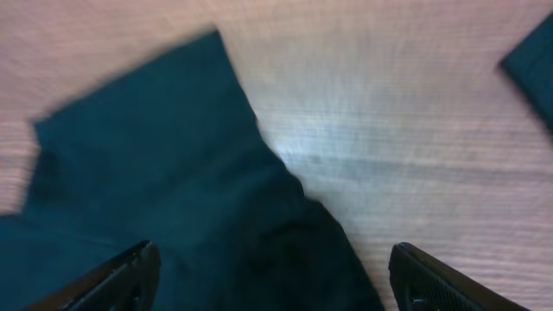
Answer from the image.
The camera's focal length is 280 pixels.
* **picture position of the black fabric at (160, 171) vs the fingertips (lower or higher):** higher
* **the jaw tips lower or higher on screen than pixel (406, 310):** higher
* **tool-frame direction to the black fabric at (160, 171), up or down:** down
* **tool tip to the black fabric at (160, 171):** 13.0 cm
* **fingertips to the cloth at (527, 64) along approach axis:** 11.4 cm
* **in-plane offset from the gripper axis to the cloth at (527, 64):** right by 16.1 cm, up by 5.0 cm
